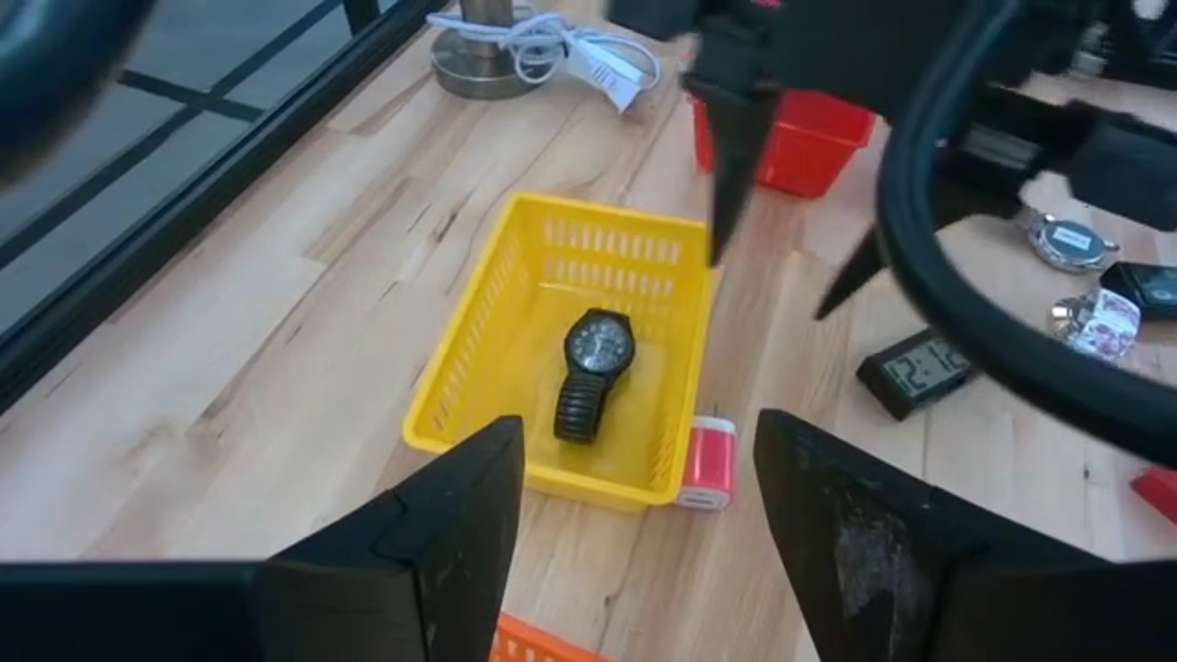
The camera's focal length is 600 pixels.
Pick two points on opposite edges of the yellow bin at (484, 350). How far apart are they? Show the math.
True span ~ 11.2 cm
Edge pixels: (447, 327), (699, 372)
Span in pixels = sqrt((699 - 447)**2 + (372 - 327)**2) = 256 px
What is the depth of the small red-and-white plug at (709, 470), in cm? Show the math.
True span ~ 4.1 cm
Edge pixels: (701, 508), (721, 419)
Span in pixels = sqrt((721 - 701)**2 + (508 - 419)**2) = 91 px
Distance from the camera = focal length * true span / span in pixels = 600 * 4.1 / 91 = 27.0 cm
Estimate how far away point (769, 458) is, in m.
0.100
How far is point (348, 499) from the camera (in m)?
0.280
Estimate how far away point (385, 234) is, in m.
0.381
